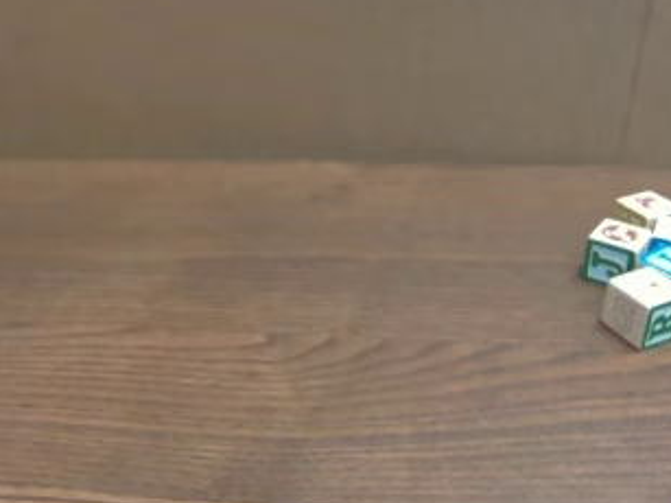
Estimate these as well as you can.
Question: The spot at pixel (551, 217) or the green-edged cube near (648, 307): which one is farther away from the camera?
Answer: the spot at pixel (551, 217)

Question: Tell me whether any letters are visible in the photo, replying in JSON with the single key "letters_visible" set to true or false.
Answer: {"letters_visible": true}

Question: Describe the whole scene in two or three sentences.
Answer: A small cluster of pale toy blocks with coloured edges and printed letters sits at the right edge of a brown wood-grain surface, partly cut off by the frame. The rest of the surface is empty, and a plain brownish-grey backdrop rises behind it.

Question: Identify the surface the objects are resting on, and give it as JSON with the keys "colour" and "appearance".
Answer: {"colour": "brown", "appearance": "wood grain"}

